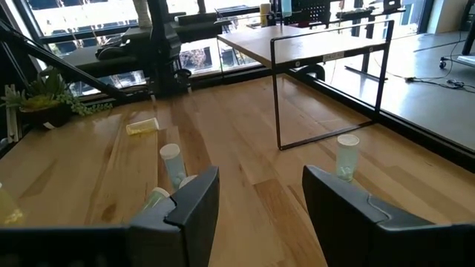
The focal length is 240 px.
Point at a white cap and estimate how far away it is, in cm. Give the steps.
Pixel: (171, 149)
Endpoints: (161, 155), (178, 147)
Apparent size = sqrt((178 - 161)^2 + (155 - 147)^2) = 19 px
Physical size ≈ 2.6 cm
Depth = focal length * physical size / apparent size = 240 * 2.6 / 19 = 32.8 cm
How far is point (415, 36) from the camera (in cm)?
446.7
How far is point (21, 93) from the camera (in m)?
0.574
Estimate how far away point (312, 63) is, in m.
0.355
